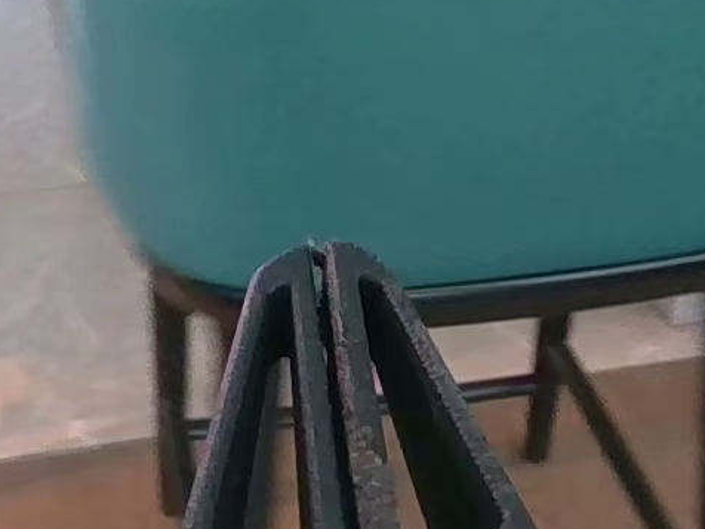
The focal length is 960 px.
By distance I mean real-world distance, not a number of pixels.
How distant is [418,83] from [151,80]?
9.3cm

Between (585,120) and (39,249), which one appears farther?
(39,249)

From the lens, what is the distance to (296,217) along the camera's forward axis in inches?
14.53

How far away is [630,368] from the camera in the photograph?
1224 millimetres

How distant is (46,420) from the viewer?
1.130 metres

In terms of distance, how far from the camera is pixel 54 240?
1448 millimetres

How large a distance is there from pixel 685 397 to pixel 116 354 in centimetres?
70.8

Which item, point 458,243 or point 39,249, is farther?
point 39,249

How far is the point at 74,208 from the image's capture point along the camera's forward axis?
152.2cm

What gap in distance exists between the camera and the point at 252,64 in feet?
1.056

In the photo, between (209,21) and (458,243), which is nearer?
(209,21)

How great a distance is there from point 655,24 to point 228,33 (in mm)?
142

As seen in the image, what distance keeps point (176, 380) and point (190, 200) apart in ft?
1.694

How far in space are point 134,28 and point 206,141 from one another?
0.048m

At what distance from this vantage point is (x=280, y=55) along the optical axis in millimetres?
319

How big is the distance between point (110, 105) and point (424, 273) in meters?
0.143

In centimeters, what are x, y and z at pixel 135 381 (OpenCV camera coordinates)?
(-27.5, 14.8, 119.1)

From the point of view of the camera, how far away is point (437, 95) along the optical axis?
0.336 m

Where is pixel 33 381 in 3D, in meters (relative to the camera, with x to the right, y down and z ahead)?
(-0.407, 0.149, 1.185)

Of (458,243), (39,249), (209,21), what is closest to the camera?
(209,21)

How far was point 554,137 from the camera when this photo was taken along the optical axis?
35.9cm

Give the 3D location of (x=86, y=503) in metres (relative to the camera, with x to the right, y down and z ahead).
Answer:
(-0.294, 0.265, 1.029)

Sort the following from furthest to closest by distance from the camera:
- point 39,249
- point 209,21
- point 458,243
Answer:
point 39,249 > point 458,243 > point 209,21
